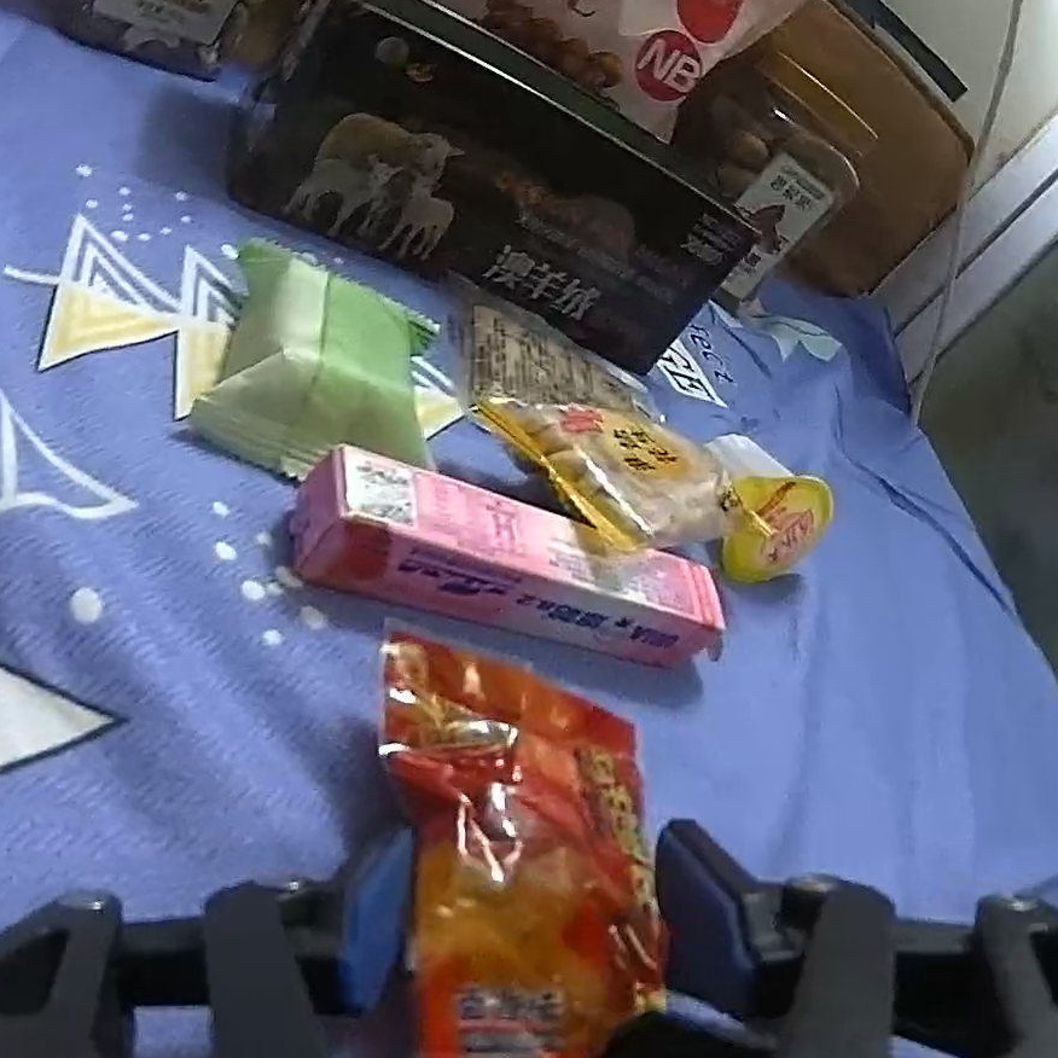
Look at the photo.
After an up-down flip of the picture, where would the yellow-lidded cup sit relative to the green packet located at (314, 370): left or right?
right

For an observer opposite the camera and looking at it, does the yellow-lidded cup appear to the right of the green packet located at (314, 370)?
no

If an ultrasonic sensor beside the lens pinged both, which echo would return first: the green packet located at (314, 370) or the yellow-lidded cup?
the green packet

